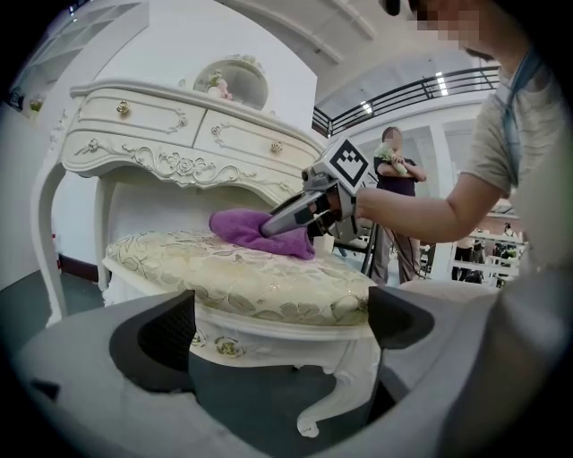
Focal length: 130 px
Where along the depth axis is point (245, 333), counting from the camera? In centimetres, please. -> 8.3 centimetres
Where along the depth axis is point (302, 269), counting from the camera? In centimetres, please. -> 12.4 centimetres
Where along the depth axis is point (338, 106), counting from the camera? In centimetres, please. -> 345.1 centimetres
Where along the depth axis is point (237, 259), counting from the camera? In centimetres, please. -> 12.4 centimetres
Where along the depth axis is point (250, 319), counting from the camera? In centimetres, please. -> 8.1 centimetres
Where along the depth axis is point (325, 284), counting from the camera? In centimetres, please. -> 10.2 centimetres
